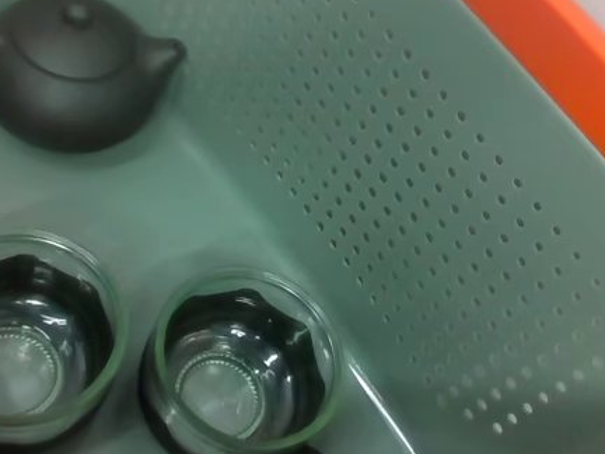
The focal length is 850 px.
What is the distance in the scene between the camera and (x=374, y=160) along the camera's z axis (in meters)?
0.344

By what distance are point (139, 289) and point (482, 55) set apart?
0.181m

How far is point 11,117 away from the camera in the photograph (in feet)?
1.225

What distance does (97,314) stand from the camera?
33.2 cm

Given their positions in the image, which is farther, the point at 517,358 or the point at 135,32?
the point at 135,32

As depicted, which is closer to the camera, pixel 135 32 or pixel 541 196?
pixel 541 196

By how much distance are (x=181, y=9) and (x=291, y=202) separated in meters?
0.103

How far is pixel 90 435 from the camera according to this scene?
1.107 ft

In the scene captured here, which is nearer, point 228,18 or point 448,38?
point 448,38

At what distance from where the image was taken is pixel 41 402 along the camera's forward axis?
13.05 inches

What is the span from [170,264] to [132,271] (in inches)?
0.71

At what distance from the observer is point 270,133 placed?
38.3cm

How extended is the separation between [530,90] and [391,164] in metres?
0.072

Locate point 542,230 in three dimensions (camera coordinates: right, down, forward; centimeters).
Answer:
(8.4, 0.1, 29.9)

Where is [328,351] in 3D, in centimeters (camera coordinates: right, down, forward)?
(1.1, 5.1, 35.5)

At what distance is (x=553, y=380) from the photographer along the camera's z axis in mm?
319

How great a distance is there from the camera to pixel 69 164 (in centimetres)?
39.7
